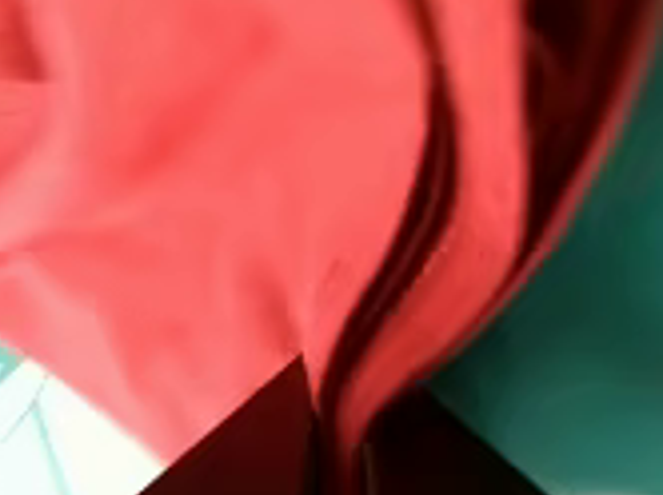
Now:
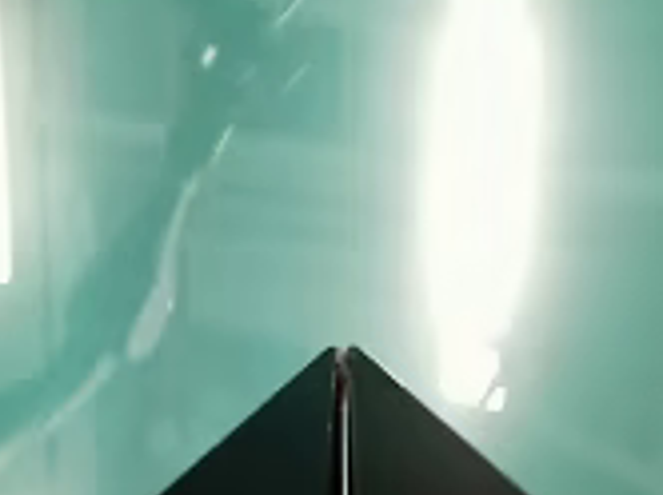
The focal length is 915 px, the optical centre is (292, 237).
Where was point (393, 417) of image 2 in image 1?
on the gripper
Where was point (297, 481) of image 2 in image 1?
on the gripper
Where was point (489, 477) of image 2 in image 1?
on the gripper
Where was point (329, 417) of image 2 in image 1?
on the gripper
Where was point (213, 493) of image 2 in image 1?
on the gripper
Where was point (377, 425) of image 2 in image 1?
on the gripper
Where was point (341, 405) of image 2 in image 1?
on the gripper
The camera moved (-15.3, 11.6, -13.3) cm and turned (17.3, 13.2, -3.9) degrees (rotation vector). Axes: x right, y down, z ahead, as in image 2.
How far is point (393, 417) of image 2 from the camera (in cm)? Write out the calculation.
Match in image 1: it moves with the camera, so can't triangulate
Estimated depth ≈ 13.6 cm
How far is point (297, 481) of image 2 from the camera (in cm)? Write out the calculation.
Match in image 1: it moves with the camera, so can't triangulate
Estimated depth ≈ 11.3 cm
